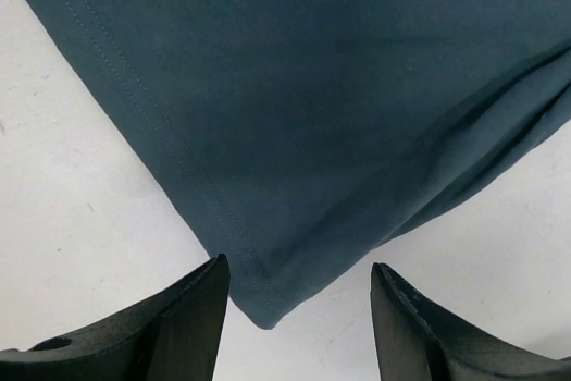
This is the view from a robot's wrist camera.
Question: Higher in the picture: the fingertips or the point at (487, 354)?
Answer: the fingertips

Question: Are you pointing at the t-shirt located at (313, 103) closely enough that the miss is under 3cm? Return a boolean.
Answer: true

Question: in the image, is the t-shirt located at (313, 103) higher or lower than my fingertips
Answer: higher

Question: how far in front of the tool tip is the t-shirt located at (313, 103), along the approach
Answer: 7.6cm

